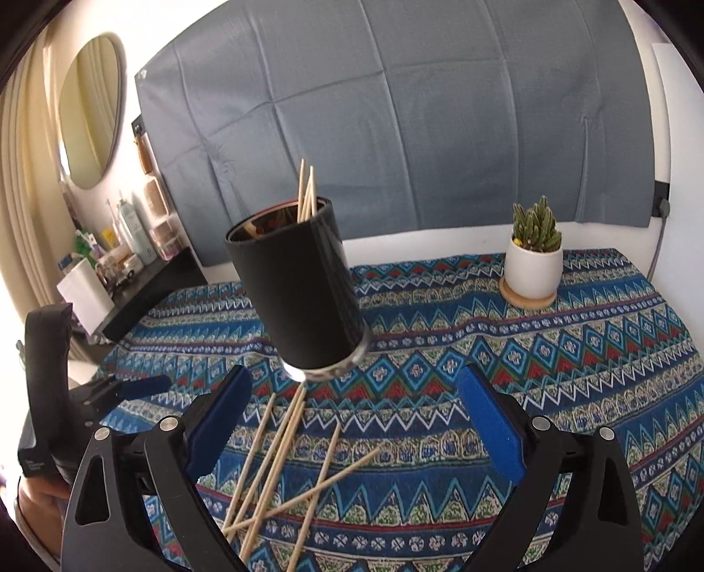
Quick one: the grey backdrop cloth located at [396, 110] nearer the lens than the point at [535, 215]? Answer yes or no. no
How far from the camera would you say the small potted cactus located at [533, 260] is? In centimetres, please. 25cm
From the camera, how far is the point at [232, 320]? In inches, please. 16in
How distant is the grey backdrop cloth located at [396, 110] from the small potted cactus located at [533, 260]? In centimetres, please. 32cm
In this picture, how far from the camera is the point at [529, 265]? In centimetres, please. 26cm
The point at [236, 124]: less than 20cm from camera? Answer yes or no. no
